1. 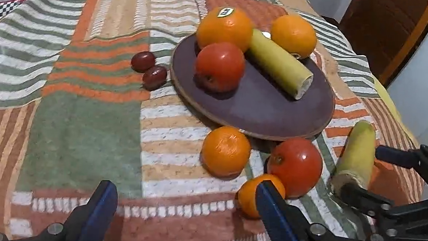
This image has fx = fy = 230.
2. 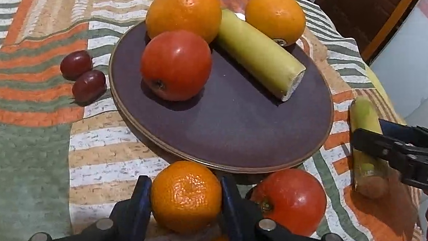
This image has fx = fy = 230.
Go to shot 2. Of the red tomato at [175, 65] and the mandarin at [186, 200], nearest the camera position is the mandarin.
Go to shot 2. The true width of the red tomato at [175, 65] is 1.8 inches.
